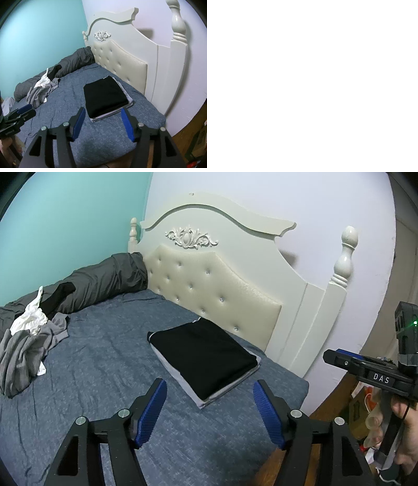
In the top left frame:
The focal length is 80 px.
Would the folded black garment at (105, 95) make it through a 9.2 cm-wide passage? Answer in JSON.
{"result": false}
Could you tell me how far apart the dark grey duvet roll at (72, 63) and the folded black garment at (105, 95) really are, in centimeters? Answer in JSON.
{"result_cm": 86.8}
